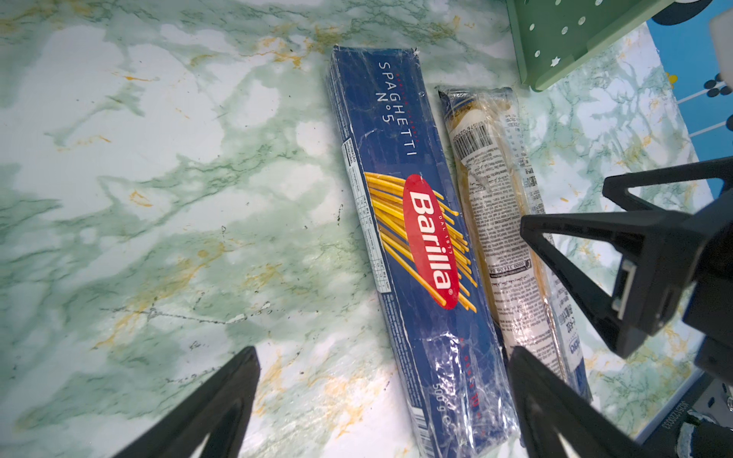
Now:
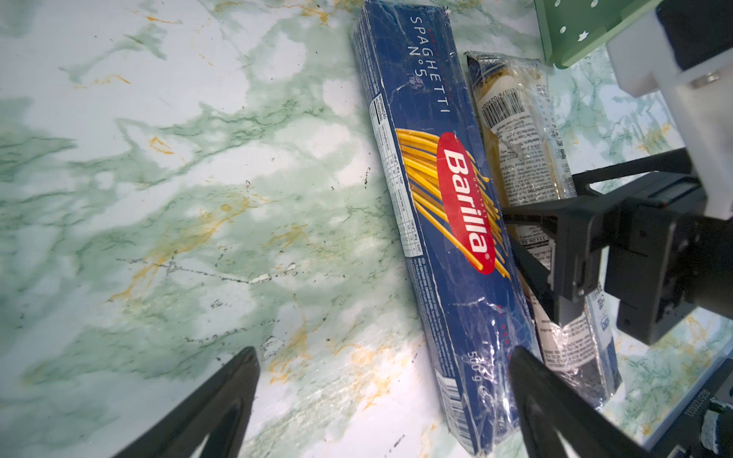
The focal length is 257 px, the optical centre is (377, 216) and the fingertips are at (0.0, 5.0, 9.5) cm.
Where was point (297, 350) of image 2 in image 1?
[271, 384]
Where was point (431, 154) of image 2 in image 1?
[398, 197]
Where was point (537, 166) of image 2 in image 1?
[504, 197]
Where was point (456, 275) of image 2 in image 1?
[421, 312]
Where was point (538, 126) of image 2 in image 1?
[506, 157]
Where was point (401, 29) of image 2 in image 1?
[369, 75]
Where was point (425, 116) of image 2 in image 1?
[392, 160]
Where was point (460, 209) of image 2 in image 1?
[425, 248]
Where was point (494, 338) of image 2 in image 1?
[456, 369]
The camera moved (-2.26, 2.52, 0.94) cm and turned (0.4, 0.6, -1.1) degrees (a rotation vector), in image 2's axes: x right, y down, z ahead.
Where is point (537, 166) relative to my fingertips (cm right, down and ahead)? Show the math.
Match in image 1: (504, 197)
Lens distortion: small
Corrected for the turn = (504, 197) rotated by (-0.4, -0.6, 1.1) degrees = (501, 201)
Disparity in x = 501 - 537 = -36 px
Pixels from centre = 501 - 377 = 124 px
Depth = (focal length * move right - pixels from centre * move ahead) / disparity = (257 * (-2.26) - 124 * 0.94) / (-36) = (-580.82 - 116.56) / (-36) = -697.38 / (-36) = 19.4 cm
Right of the camera ~ 12.1 cm
Down from the camera ~ -3.5 cm
From the fingertips = (right, down, depth) - fingertips = (12.1, -3.5, 19.4) - (0.0, 5.0, 9.5) = (12.1, -8.5, 9.9) cm
Between the fingers? no
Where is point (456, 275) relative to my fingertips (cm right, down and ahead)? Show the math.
Match in image 1: (421, 312)
Lens distortion: small
Corrected for the turn = (421, 312) rotated by (-0.4, -0.6, 1.1) degrees = (416, 315)
Disparity in x = 416 - 456 = -40 px
Pixels from centre = 416 - 377 = 39 px
Depth = (focal length * move right - pixels from centre * move ahead) / disparity = (257 * (-2.26) - 39 * 0.94) / (-40) = (-580.82 - 36.66) / (-40) = -617.48 / (-40) = 15.4 cm
Right of the camera = (x - centre x) * depth / focal length = (456 - 377) * 15.4 / 257 = 4.7 cm
Down from the camera = (y - centre y) * depth / focal length = (275 - 216) * 15.4 / 257 = 3.5 cm
From the fingertips = (right, down, depth) - fingertips = (4.7, 3.5, 15.4) - (0.0, 5.0, 9.5) = (4.7, -1.5, 5.9) cm
Between the fingers? no
